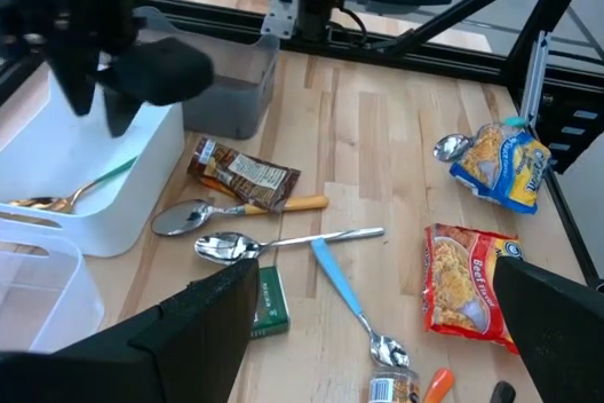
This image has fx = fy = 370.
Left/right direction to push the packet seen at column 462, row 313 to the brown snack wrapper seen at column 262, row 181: left.
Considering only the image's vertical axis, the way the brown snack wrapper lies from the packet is up.
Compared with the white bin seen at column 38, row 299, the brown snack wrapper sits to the right in the photo.
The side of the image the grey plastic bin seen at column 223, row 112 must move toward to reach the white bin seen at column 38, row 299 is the left.
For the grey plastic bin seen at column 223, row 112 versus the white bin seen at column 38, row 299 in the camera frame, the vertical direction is up.
